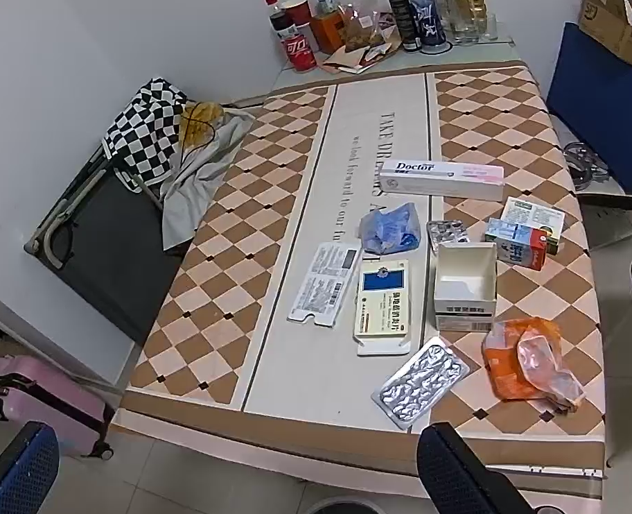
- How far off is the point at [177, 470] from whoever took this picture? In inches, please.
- 47.0 in from the camera.
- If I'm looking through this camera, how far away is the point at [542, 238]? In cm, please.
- About 50.2 cm.
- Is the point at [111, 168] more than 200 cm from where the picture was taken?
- No
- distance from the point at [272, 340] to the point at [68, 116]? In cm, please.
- My estimate is 112.3 cm.
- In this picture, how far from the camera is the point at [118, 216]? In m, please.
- Roughly 1.227 m from the viewpoint.
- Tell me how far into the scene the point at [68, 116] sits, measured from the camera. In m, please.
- Approximately 1.187 m.
